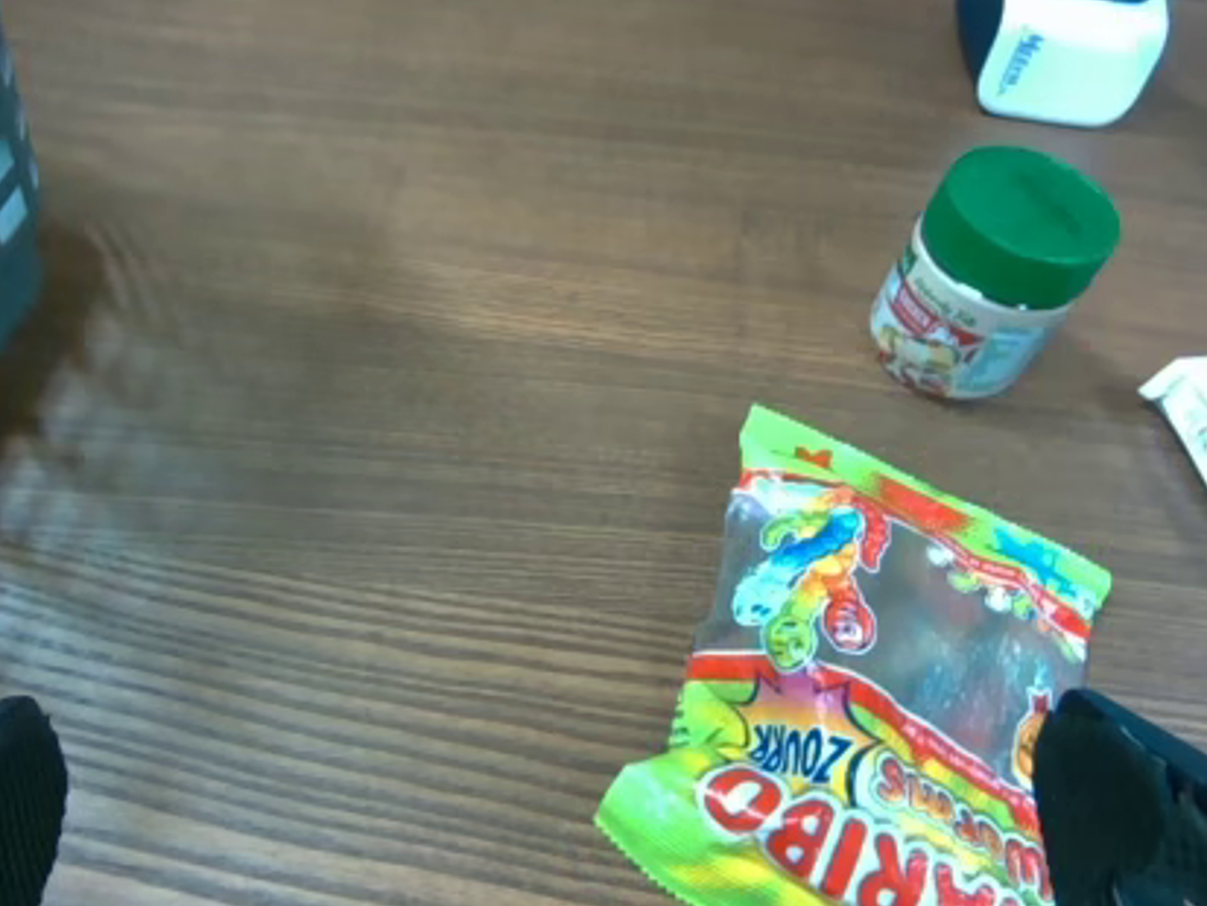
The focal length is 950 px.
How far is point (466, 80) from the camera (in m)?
0.506
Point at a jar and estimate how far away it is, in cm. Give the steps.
Location: (1015, 235)
Endpoints: (905, 381), (1065, 164)
Size in the image = sqrt((1065 - 905)**2 + (381 - 164)**2) = 270 px
True size ~ 10.2 cm
Depth = focal length * true size / size in the image = 950 * 10.2 / 270 = 35.9 cm
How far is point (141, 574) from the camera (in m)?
0.323
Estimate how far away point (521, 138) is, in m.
0.482
